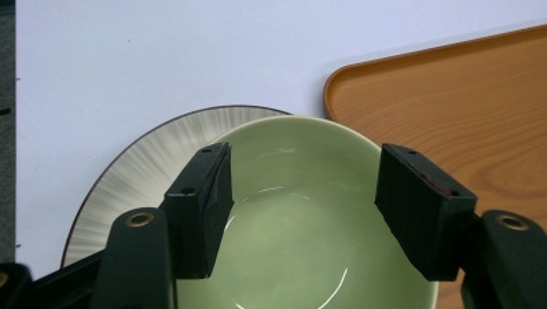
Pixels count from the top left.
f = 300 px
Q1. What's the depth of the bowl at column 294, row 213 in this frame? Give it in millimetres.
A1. 184 mm

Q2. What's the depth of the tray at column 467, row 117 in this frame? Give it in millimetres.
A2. 244 mm

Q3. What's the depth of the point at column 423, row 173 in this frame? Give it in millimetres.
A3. 81 mm

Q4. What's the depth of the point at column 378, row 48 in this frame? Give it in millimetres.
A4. 267 mm

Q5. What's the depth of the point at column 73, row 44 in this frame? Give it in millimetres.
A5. 236 mm

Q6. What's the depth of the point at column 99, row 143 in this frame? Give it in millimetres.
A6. 208 mm

